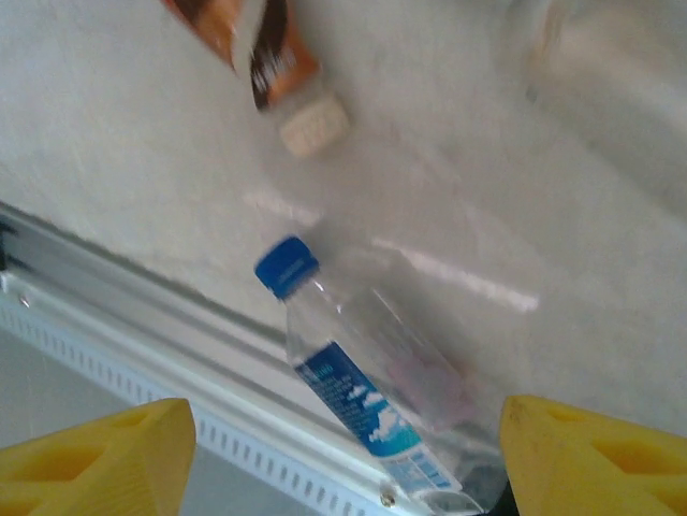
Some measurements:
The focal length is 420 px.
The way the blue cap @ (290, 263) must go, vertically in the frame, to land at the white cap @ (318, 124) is up.
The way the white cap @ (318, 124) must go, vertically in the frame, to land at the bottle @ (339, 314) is down.
